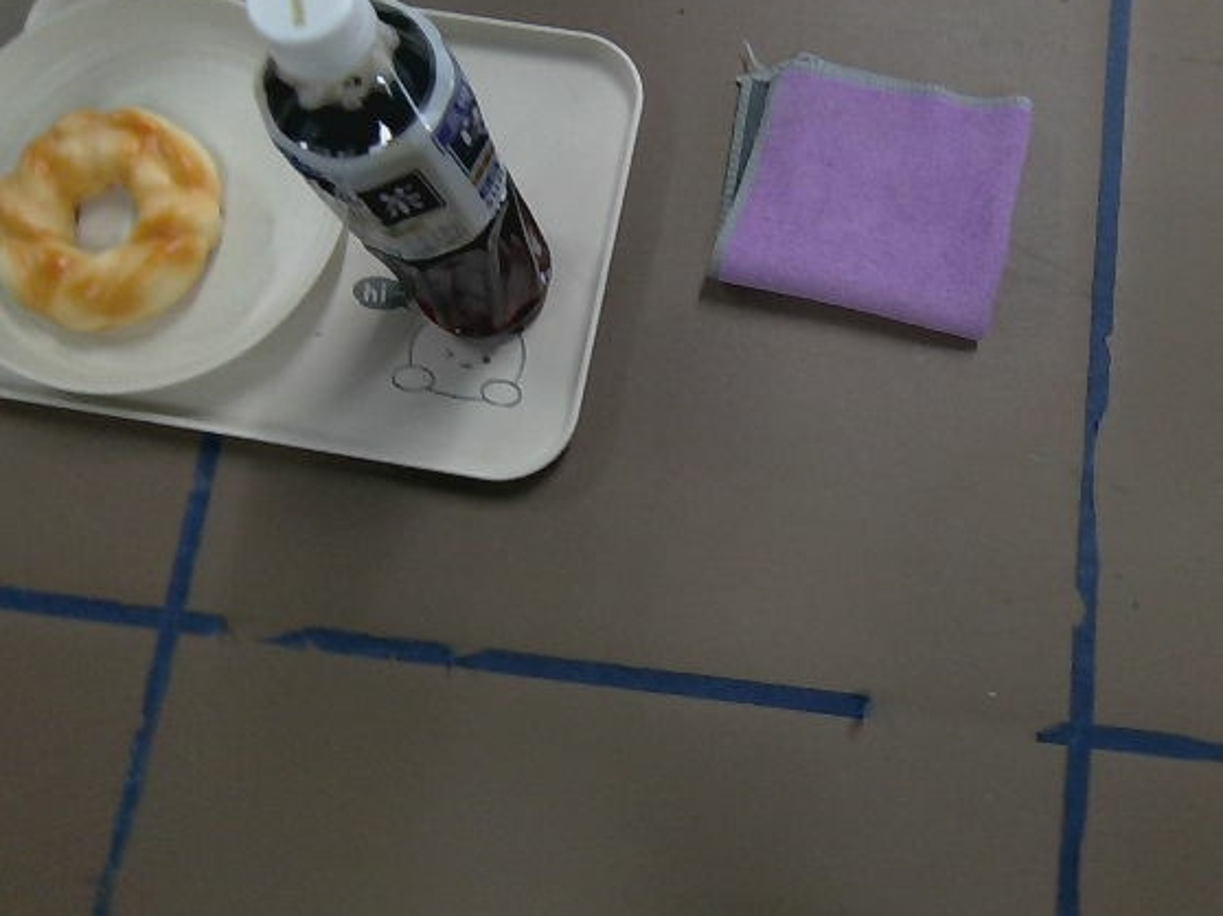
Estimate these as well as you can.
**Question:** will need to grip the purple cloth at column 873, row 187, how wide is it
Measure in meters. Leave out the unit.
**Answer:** 0.130

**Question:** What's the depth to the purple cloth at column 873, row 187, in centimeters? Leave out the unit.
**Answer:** 46.5

